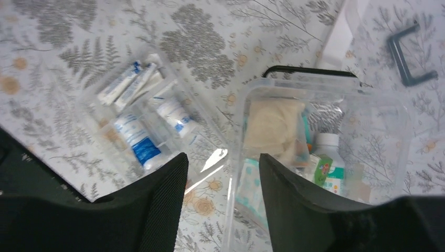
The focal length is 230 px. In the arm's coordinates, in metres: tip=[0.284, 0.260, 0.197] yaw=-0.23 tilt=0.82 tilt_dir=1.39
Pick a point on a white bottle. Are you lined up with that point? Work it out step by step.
White bottle: pixel (327, 147)
Where the gripper would land if lowered straight down: (232, 133)
Gap right in the picture ~ 0.135 m
Gap up in the picture ~ -0.021 m
Picture right, in the arm's axes = (cos(yaw), sin(yaw)) = (cos(-0.23), sin(-0.23)) = (0.974, -0.228)
Picture up, in the arm's axes = (-sin(yaw), cos(yaw)) = (0.228, 0.974)
Move = gap right * picture right + gap up * picture up = 0.135 * (0.974, -0.228) + (-0.021) * (0.228, 0.974) = (0.127, -0.051) m
Goal = tip + move = (0.284, 0.260) + (0.127, -0.051) = (0.411, 0.209) m
Distance to move = sqrt(0.127**2 + (-0.051)**2) = 0.137 m
Lined up (within 0.02 m)? 0.137 >= 0.02, so no
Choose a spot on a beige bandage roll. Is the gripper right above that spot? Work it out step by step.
Beige bandage roll: pixel (273, 126)
Where the gripper would land if lowered straight down: (232, 133)
Gap right in the picture ~ 0.051 m
Gap up in the picture ~ 0.013 m
Picture right, in the arm's axes = (cos(yaw), sin(yaw)) = (cos(-0.23), sin(-0.23)) = (0.974, -0.228)
Picture up, in the arm's axes = (-sin(yaw), cos(yaw)) = (0.228, 0.974)
Move = gap right * picture right + gap up * picture up = 0.051 * (0.974, -0.228) + 0.013 * (0.228, 0.974) = (0.053, 0.001) m
Goal = tip + move = (0.284, 0.260) + (0.053, 0.001) = (0.337, 0.261) m
Distance to move = sqrt(0.053**2 + 0.001**2) = 0.053 m
Lined up (within 0.02 m)? 0.053 >= 0.02, so no
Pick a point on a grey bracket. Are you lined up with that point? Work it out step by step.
Grey bracket: pixel (400, 59)
Where the gripper would land if lowered straight down: (232, 133)
Gap right in the picture ~ 0.236 m
Gap up in the picture ~ 0.102 m
Picture right, in the arm's axes = (cos(yaw), sin(yaw)) = (cos(-0.23), sin(-0.23)) = (0.974, -0.228)
Picture up, in the arm's axes = (-sin(yaw), cos(yaw)) = (0.228, 0.974)
Move = gap right * picture right + gap up * picture up = 0.236 * (0.974, -0.228) + 0.102 * (0.228, 0.974) = (0.253, 0.046) m
Goal = tip + move = (0.284, 0.260) + (0.253, 0.046) = (0.537, 0.306) m
Distance to move = sqrt(0.253**2 + 0.046**2) = 0.257 m
Lined up (within 0.02 m)? 0.257 >= 0.02, so no
